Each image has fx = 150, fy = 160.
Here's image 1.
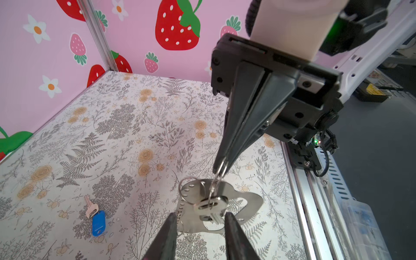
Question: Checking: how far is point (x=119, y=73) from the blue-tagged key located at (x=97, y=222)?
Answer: Around 58.5 cm, point to point.

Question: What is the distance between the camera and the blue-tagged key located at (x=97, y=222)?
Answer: The camera is 28.0 cm from the blue-tagged key located at (x=97, y=222).

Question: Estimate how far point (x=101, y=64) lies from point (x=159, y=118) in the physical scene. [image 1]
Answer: Around 44.6 cm, point to point.

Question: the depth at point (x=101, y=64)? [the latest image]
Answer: 66.3 cm from the camera.

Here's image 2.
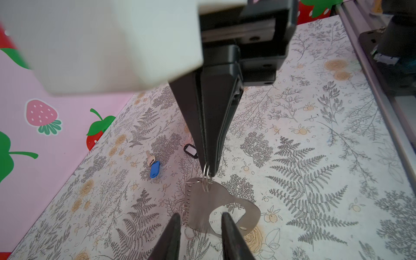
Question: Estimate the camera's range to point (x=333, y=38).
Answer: It's roughly 38.4 cm from the lens.

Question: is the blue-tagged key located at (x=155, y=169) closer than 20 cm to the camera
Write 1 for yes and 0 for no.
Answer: 0

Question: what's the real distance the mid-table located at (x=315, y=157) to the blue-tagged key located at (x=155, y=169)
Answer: Estimated: 30.7 cm.

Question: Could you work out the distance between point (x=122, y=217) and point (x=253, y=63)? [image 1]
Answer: About 33.9 cm.

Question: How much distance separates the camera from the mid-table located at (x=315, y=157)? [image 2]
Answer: Roughly 23.5 cm from the viewpoint.

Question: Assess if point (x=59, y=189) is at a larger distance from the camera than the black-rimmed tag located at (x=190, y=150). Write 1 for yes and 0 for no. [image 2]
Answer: 1

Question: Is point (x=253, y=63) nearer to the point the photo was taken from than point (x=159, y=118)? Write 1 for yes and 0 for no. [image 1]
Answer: 1

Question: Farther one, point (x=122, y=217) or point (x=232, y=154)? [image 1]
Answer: Point (x=122, y=217), it's more distant.

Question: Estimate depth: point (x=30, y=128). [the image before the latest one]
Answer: About 43.7 cm.

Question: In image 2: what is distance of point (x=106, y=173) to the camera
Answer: Approximately 39.4 cm.

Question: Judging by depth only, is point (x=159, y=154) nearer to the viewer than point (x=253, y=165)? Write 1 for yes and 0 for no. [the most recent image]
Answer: 0

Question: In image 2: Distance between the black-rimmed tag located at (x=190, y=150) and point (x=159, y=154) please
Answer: Estimated: 8.7 cm.

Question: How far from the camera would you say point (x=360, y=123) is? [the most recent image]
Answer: Close to 24.2 cm.

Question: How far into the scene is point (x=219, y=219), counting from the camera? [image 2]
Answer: Somewhere near 23.2 cm.

